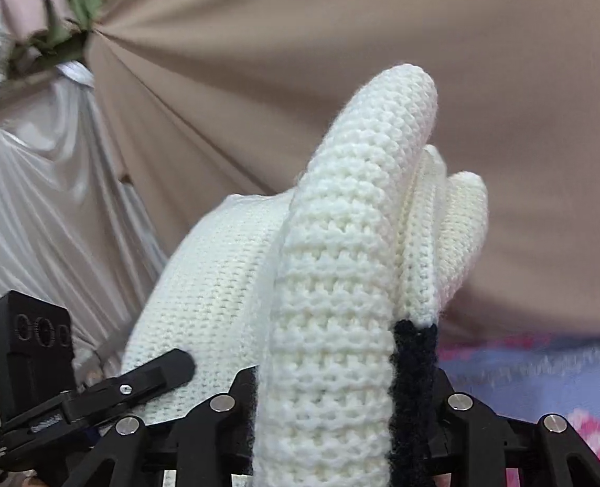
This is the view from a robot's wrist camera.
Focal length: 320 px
range the beige curtain at (522, 93) to the spot at (569, 361): 49.9 cm
line length the spot at (339, 42) to the spot at (372, 64): 5.2 cm
